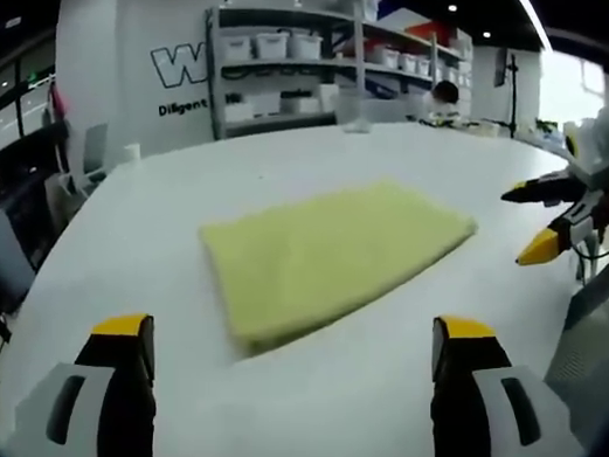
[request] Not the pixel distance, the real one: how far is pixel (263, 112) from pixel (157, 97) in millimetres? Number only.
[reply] 1158
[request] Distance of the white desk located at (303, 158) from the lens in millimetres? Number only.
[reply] 672
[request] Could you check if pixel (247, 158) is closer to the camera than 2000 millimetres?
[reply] Yep
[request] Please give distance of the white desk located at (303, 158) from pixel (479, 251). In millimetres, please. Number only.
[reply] 517
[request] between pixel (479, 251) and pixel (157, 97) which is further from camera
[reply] pixel (157, 97)
